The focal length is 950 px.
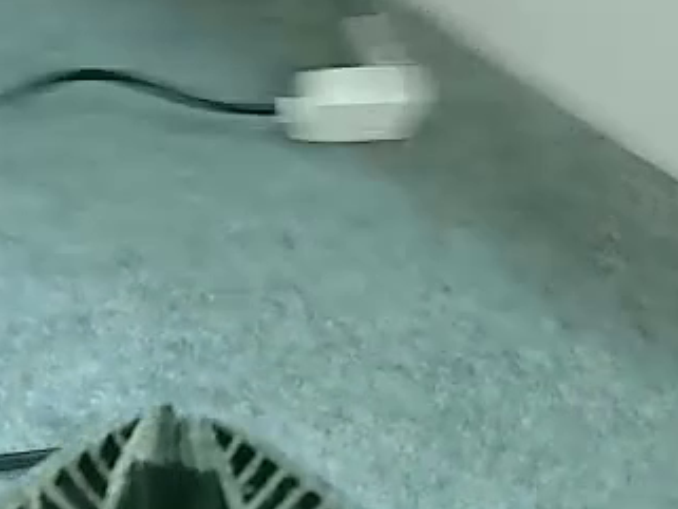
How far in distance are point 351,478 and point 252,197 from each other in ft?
0.370

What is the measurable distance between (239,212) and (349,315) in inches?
2.26

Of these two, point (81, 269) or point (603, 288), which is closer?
point (81, 269)

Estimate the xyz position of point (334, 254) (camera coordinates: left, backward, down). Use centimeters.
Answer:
(0.2, -36.6, 0.0)

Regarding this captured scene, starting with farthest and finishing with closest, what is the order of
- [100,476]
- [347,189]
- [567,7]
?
[567,7] → [347,189] → [100,476]

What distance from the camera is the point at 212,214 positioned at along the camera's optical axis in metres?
0.357

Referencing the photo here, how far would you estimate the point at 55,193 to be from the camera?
0.341 m

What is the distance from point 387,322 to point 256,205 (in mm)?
67

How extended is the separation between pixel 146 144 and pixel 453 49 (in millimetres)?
155

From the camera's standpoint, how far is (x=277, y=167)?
0.376m

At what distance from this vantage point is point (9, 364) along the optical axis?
1.011 ft

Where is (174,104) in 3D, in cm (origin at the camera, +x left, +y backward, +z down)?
(6.6, -37.5, -6.0)

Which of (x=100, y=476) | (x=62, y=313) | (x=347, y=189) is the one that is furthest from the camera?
(x=347, y=189)

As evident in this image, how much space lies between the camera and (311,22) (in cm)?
41.9

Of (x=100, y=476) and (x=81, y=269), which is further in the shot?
(x=81, y=269)

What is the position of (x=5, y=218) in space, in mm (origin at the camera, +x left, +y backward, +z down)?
(118, -331, -13)

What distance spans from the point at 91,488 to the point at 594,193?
0.348 metres

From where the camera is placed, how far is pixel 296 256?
0.360 metres

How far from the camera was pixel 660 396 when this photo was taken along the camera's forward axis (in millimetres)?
383

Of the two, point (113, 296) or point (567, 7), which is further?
point (567, 7)

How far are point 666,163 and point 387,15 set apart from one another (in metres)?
0.165

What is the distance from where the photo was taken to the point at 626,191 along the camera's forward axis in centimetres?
42.9

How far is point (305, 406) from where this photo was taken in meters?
0.334
